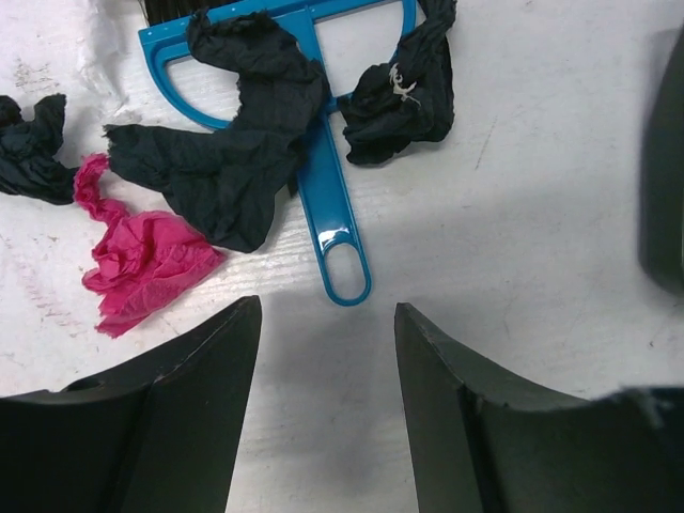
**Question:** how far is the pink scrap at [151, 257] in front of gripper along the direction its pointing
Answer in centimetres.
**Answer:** 2.0 centimetres.

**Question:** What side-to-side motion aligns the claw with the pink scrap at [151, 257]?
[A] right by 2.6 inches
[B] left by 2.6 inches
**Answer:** B

